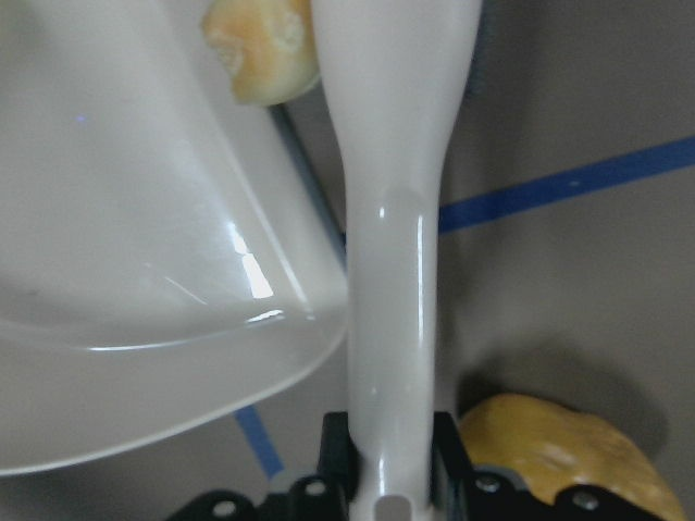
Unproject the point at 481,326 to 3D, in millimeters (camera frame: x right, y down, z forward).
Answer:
(51, 25, 194)

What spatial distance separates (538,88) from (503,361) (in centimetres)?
10.3

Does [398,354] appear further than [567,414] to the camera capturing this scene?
No

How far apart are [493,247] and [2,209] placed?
6.80 inches

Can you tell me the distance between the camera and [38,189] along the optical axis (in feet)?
0.571

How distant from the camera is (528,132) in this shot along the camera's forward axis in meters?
0.162

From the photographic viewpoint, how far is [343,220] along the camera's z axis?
0.582 ft

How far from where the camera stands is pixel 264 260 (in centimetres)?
18.5

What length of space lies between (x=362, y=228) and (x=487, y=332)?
9.5cm

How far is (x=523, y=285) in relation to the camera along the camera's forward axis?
0.608 feet

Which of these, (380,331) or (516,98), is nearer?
(380,331)

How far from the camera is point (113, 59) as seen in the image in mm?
154

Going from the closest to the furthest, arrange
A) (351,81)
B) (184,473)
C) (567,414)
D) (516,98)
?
(351,81) → (516,98) → (567,414) → (184,473)

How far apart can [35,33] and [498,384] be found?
0.203m

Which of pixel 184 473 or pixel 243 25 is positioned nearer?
pixel 243 25

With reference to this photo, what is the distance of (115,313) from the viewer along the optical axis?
19.6cm

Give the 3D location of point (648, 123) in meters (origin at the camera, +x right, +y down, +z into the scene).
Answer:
(0.096, -0.043, 0.159)

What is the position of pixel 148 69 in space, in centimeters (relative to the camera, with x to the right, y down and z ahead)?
(-6.2, -5.9, 15.7)

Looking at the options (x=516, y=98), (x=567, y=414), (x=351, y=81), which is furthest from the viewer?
(x=567, y=414)

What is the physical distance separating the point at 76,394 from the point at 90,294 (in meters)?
0.051

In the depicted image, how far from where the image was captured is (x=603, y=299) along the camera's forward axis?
0.187 meters

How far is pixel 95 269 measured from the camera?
0.615ft

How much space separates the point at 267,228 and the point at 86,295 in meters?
0.076
